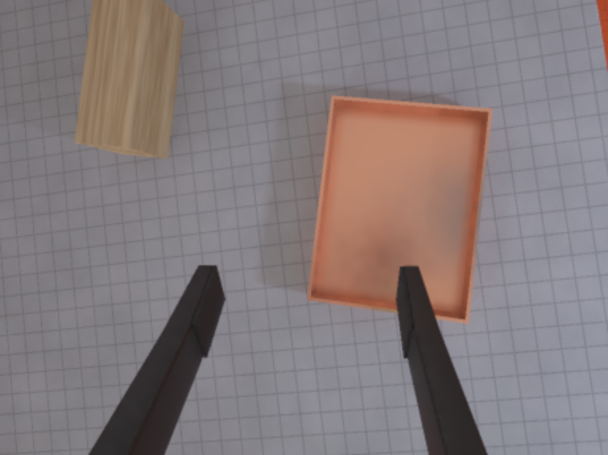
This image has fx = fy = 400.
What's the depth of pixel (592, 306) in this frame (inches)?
about 13.2 inches
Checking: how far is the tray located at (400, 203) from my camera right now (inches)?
about 14.4 inches
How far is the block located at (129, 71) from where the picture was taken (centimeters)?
about 35.6 centimeters
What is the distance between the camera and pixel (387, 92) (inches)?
about 14.6 inches
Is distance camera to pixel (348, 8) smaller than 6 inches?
nope
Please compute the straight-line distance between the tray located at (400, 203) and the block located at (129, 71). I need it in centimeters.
about 26.9 centimeters
